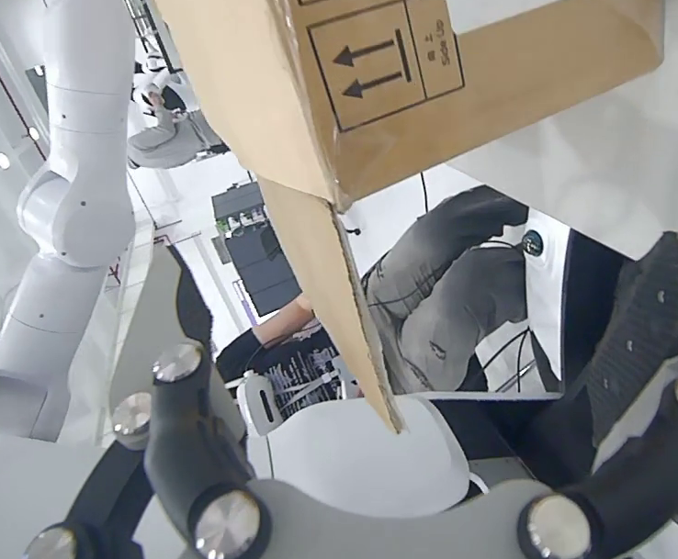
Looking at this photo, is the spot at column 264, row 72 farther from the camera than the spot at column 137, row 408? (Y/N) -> Y.
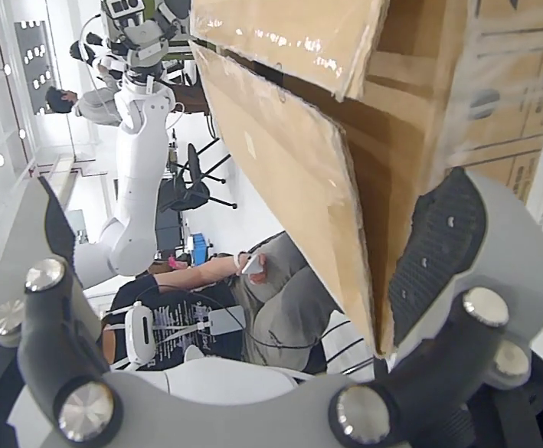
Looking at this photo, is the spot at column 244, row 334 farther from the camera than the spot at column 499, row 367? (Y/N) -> Y.
